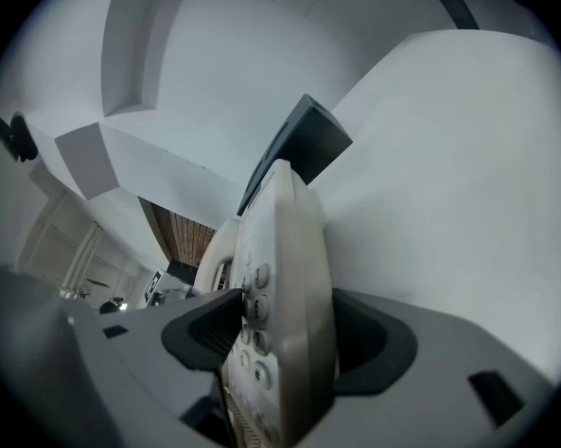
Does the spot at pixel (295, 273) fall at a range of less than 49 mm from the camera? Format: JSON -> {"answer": false}
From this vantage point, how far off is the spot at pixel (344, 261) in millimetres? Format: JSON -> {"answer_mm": 112}
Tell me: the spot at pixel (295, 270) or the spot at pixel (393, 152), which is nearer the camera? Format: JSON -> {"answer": "spot at pixel (295, 270)"}
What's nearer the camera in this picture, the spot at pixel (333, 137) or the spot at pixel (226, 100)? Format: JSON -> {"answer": "spot at pixel (333, 137)"}
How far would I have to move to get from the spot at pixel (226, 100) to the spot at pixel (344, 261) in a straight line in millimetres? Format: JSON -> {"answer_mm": 449}
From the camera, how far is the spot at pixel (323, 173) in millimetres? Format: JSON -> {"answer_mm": 188}
